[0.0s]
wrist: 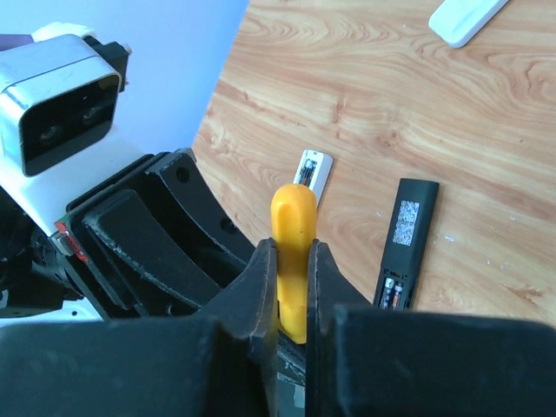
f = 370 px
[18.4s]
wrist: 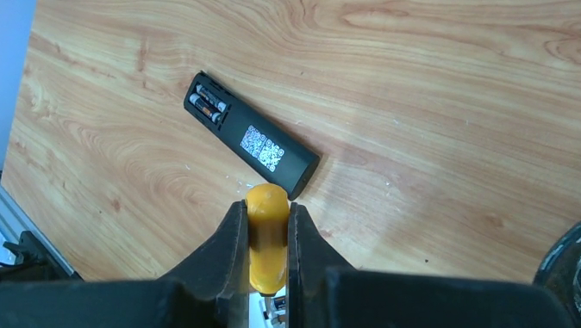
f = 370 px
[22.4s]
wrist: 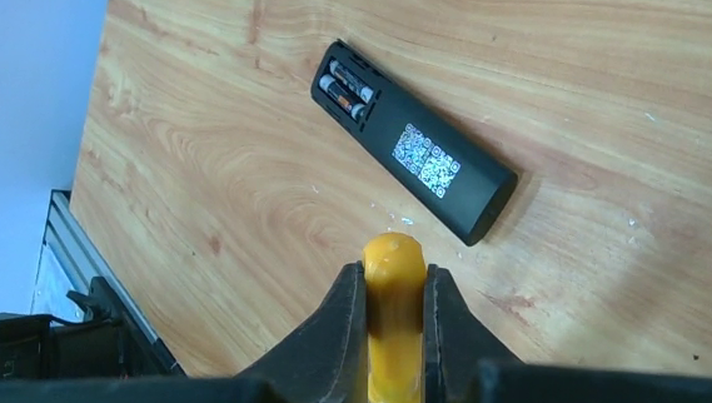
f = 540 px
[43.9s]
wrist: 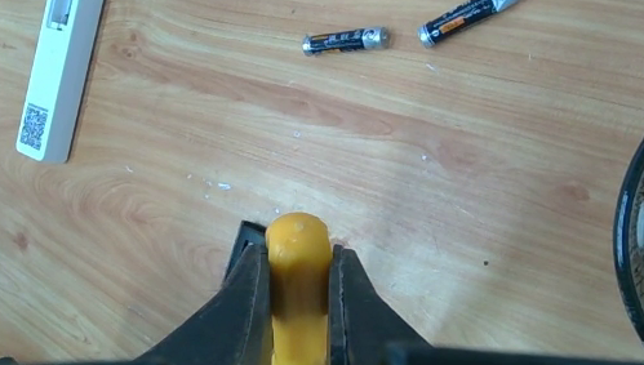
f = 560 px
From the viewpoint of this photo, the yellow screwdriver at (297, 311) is 13 centimeters away.
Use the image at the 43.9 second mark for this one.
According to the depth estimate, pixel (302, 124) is 28 centimeters from the camera.
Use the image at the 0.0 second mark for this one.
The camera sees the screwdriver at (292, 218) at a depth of 14 centimeters.
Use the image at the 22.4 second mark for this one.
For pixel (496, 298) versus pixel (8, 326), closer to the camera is pixel (496, 298).
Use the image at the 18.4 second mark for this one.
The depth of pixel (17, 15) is 58 centimeters.
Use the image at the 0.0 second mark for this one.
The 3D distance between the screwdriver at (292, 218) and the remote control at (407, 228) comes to 24 centimeters.
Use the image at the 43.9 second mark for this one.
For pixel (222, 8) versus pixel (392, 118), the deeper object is pixel (222, 8).
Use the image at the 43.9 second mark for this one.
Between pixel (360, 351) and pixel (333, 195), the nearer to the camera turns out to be pixel (360, 351).
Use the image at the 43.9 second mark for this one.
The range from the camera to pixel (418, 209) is 25 centimeters.
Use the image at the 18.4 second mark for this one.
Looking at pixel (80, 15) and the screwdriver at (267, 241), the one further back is pixel (80, 15).
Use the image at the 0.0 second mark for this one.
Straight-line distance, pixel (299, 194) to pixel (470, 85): 29 centimeters.
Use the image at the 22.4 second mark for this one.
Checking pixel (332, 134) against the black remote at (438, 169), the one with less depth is the black remote at (438, 169).
